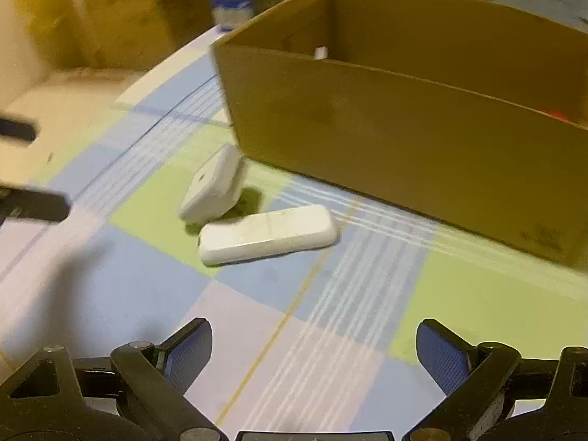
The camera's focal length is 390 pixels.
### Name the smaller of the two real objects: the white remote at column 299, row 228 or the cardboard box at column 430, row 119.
the white remote

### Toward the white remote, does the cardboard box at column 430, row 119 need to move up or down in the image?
down

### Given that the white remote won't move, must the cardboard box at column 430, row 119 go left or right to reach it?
left

